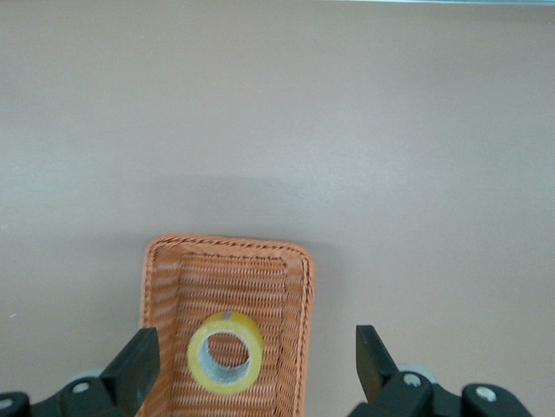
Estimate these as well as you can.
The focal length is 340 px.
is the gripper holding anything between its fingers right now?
no, nothing gripped
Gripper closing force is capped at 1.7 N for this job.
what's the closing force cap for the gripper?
The gripper closing force is capped at 1.7 N.
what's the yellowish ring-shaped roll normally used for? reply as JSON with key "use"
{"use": "sticking or sealing things, as adhesive tape"}
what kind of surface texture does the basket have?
It has a woven, wicker-like texture with a braided-looking rim.
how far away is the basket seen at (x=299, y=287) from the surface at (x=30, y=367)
18.3 in
